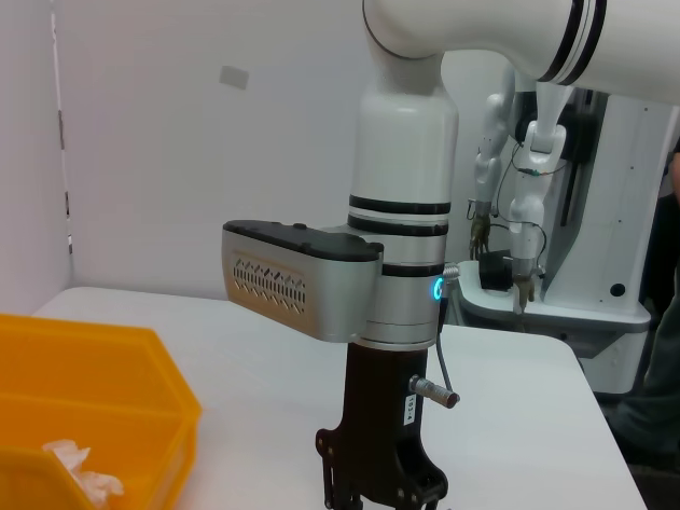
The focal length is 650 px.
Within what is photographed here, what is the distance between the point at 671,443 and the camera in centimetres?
157.4

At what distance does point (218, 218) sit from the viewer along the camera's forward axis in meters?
0.760

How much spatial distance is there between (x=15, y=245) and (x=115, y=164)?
0.465 ft

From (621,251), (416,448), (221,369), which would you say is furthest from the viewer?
(621,251)

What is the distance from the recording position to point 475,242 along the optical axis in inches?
93.43

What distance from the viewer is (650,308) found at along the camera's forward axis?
2.104 metres

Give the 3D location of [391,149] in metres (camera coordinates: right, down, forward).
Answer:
(0.027, -0.054, 0.338)

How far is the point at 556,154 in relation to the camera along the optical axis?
69.33 inches

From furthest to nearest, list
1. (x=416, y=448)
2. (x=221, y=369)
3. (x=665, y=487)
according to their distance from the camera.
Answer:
1. (x=665, y=487)
2. (x=221, y=369)
3. (x=416, y=448)

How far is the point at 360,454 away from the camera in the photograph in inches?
14.45

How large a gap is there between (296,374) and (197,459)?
0.491 ft

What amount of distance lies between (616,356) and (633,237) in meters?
0.364

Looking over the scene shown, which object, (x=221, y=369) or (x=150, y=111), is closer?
(x=221, y=369)

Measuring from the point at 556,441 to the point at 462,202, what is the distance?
2.057 metres

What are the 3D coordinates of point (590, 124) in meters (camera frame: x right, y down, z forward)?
(0.688, -0.360, 1.834)

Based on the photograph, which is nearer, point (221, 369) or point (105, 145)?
point (221, 369)

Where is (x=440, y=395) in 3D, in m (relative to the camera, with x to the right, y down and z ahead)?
(0.054, 0.075, 0.354)

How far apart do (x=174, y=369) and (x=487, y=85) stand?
2.150 metres

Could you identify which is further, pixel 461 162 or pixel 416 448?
pixel 461 162

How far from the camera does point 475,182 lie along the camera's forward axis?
231.5 centimetres

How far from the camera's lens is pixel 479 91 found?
2400 millimetres

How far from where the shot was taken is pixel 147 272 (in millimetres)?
790

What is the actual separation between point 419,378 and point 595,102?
1.687 metres
